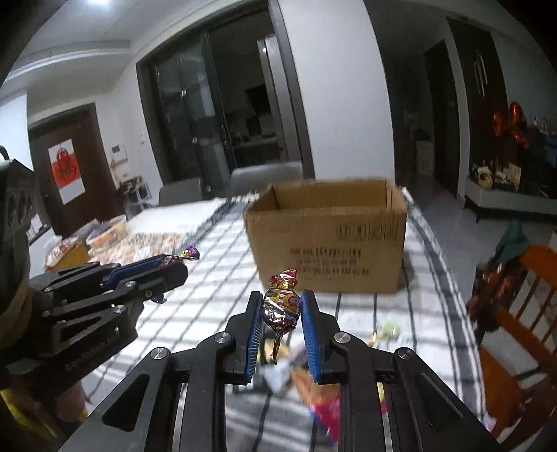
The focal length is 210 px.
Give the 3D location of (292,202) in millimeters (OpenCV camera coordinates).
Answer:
(22, -75, 432)

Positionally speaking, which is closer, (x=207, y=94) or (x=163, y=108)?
(x=207, y=94)

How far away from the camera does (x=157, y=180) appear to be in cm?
198.3

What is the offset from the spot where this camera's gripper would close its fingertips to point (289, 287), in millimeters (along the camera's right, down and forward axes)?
(4, -5, 10)

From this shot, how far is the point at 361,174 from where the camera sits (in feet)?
4.67

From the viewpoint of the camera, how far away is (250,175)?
3.038ft

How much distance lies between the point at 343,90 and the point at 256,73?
2639 mm

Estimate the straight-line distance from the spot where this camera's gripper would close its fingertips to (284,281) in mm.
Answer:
15

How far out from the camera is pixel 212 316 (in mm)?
348

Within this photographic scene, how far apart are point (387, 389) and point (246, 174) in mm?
961

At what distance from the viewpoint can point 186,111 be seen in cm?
160.3

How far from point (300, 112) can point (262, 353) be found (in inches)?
58.46

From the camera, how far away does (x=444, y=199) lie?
2.08m

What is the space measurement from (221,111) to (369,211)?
69.19 inches

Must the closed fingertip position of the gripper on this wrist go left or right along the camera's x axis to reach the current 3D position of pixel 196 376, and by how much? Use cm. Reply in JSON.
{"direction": "left", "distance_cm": 2.9}

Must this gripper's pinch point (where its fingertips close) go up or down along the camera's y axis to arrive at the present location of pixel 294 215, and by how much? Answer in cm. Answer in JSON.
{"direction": "up", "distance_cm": 6.8}

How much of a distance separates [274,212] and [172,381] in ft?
1.30

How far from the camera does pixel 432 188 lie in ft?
7.84

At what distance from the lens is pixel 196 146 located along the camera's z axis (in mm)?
1784

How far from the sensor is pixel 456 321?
22.7cm

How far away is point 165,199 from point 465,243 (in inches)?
90.15

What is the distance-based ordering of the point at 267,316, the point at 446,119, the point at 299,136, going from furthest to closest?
the point at 446,119 > the point at 299,136 > the point at 267,316

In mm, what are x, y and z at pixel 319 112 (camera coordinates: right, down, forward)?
(256, -872, 1266)

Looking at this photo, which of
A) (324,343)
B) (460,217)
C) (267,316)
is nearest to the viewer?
(324,343)

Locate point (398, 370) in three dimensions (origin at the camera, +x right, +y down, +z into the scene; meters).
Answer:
(0.040, 0.045, 0.055)

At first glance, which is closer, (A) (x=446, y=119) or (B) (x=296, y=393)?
(B) (x=296, y=393)
